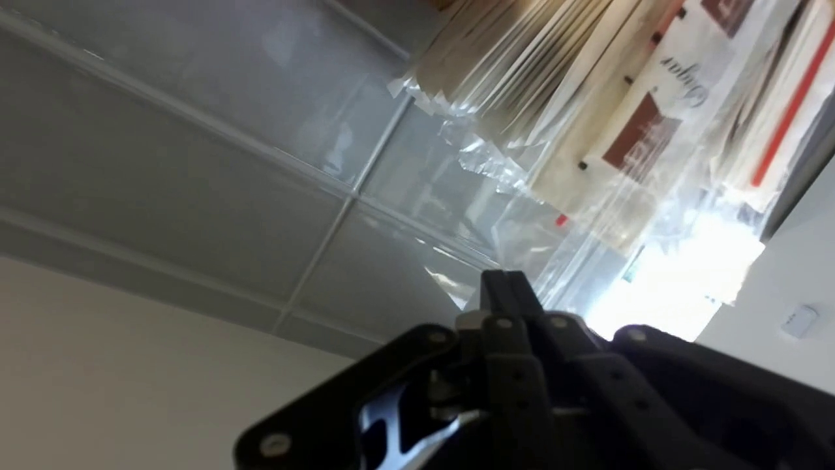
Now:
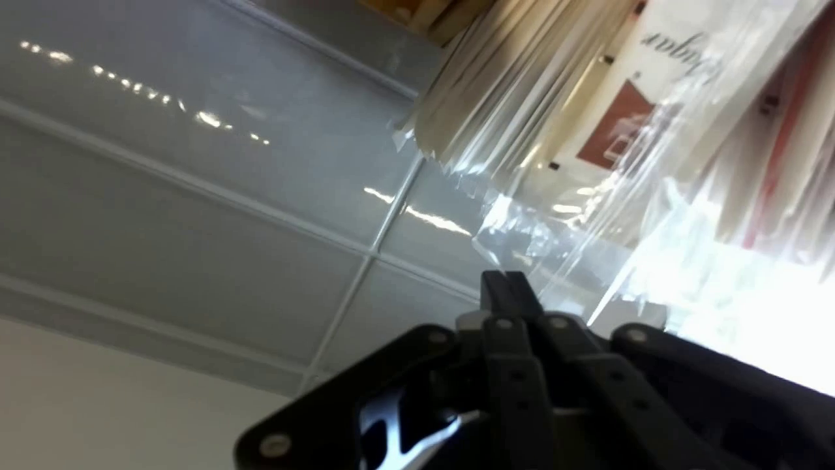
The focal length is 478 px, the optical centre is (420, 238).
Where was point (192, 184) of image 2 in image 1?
[190, 117]
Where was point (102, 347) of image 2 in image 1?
[78, 281]
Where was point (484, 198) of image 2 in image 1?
[462, 143]
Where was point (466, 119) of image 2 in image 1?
[477, 64]
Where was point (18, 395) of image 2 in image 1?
[3, 321]
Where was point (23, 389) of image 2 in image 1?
[7, 316]
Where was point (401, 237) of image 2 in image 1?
[381, 180]
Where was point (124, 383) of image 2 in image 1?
[109, 314]
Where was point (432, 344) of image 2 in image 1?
on the gripper
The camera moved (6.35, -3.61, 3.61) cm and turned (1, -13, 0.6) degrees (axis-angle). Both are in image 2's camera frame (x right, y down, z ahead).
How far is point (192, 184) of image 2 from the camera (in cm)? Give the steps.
Match in image 1: (190, 117)
Lens distortion: small
Without the rotation = (190, 117) rotated by (-1, 13, -0.6) degrees = (312, 136)
Shift in x = 312 - 192 = 120 px
Pixels from centre = 312 - 420 = -108 px
Depth = (focal length × move right - pixels from centre × move ahead) / shift = (478 × 6.35 - (-108) × 3.61) / 120 = (3035.3 - (-389.88)) / 120 = 3425.18 / 120 = 28.5 cm
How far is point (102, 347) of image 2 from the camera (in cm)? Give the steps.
Match in image 1: (78, 281)
Lens distortion: small
Without the rotation = (78, 281) rotated by (-1, 13, -0.6) degrees = (221, 286)
Shift in x = 221 - 102 = 119 px
Pixels from centre = 221 - 420 = -199 px
Depth = (focal length × move right - pixels from centre × move ahead) / shift = (478 × 6.35 - (-199) × 3.61) / 119 = (3035.3 - (-718.39)) / 119 = 3753.69 / 119 = 31.5 cm
